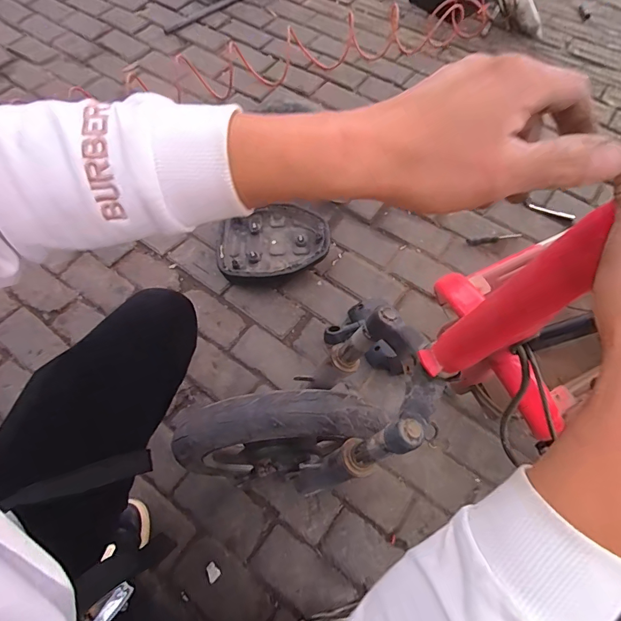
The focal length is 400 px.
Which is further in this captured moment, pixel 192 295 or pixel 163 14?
pixel 163 14

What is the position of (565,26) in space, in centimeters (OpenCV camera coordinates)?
(93.9, -104.7, 148.8)

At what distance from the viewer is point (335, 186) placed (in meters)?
0.22

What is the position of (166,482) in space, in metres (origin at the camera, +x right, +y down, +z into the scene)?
(-0.292, 0.348, 0.816)

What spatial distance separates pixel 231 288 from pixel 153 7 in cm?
130.9

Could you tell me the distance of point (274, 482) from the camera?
821 mm

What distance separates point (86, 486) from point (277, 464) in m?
0.27

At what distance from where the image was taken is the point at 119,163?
0.23 m

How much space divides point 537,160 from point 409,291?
842 mm

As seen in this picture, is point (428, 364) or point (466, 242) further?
point (466, 242)

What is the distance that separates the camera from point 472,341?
14.38 inches

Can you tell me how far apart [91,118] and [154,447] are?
73.5 cm

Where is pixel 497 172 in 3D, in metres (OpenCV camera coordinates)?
(0.093, -0.069, 0.200)

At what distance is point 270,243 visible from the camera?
102.6 centimetres

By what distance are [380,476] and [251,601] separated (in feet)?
1.07

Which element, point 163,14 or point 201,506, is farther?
point 163,14

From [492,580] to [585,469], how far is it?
0.07 meters

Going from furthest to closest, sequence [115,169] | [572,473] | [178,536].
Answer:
[178,536], [115,169], [572,473]

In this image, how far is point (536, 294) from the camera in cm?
31.2

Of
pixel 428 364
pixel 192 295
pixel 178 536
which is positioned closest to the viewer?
pixel 428 364

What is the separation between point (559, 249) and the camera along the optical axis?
0.29 metres

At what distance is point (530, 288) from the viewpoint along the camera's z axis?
1.031 ft

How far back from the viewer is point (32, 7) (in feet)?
5.25
